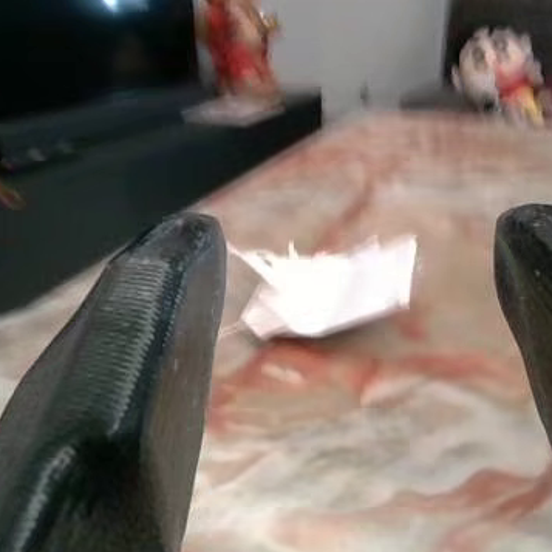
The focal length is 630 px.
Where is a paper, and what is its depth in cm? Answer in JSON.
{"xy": [327, 283], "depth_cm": 40.5}
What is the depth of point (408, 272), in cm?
38.4
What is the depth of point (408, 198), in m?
0.605
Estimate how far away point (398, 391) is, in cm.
31.7
